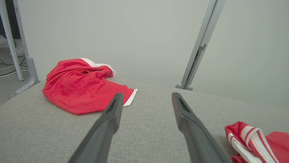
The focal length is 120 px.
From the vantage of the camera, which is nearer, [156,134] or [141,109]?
[156,134]

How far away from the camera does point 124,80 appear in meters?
0.453

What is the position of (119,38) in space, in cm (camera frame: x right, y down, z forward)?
(-14.1, -24.5, 71.2)

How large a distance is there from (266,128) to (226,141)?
180mm

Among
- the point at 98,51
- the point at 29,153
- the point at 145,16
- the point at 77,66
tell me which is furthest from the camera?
the point at 98,51

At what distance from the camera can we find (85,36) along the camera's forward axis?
0.719 meters

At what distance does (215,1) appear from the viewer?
59.9 centimetres

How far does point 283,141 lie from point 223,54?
1.932ft

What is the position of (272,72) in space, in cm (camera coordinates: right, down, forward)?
(82.8, -6.2, 71.8)

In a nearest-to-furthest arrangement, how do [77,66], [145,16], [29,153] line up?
[29,153]
[77,66]
[145,16]

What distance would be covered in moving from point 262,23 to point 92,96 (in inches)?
35.06

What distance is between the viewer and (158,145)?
210 mm

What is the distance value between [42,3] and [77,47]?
272 mm

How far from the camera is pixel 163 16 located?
64.6 centimetres

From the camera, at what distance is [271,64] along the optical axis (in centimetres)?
69.7

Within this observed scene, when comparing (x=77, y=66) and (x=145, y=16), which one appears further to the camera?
(x=145, y=16)

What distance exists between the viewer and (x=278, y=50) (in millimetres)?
657

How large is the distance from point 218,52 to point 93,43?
72.9 cm

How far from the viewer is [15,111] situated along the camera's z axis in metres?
0.244

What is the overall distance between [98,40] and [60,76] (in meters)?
0.477

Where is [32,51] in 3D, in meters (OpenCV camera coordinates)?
(-0.709, -0.188, 0.784)

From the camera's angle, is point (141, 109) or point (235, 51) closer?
point (141, 109)

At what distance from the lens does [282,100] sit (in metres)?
0.799
